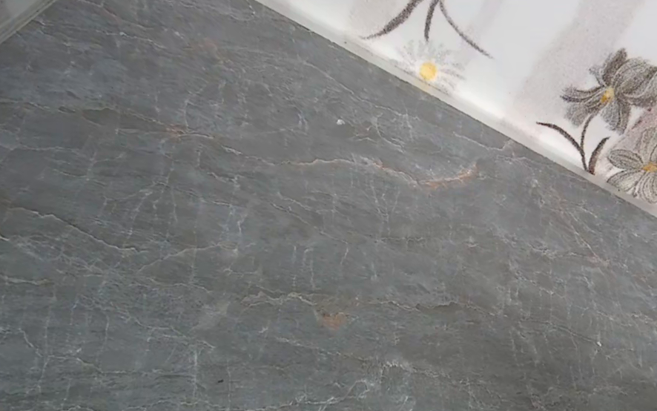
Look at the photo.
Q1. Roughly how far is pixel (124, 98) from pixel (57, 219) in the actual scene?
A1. 10.5cm

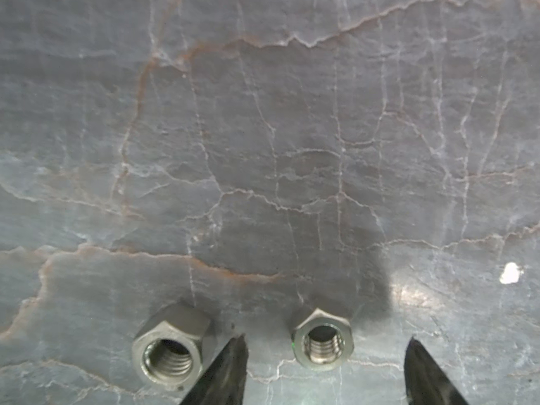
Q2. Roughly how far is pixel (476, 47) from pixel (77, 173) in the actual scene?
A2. 13.1cm

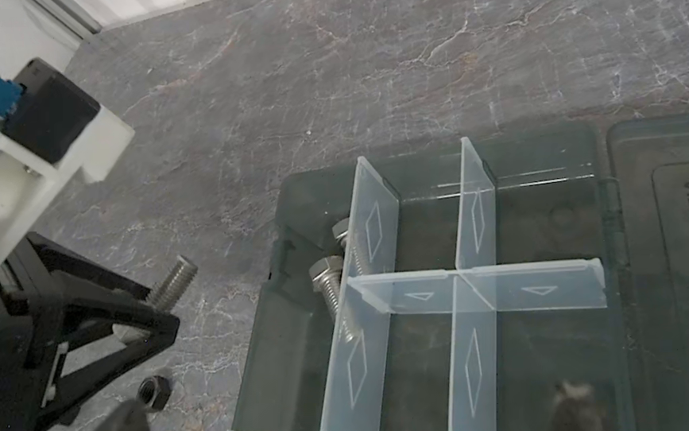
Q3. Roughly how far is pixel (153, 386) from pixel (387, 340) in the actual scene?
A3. 19.2cm

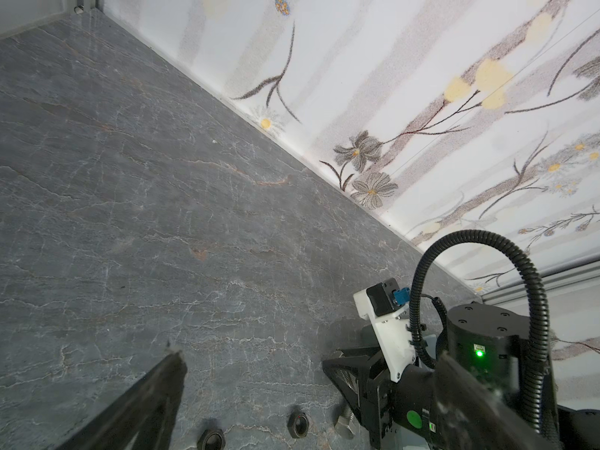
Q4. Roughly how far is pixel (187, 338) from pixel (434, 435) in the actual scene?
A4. 24.2cm

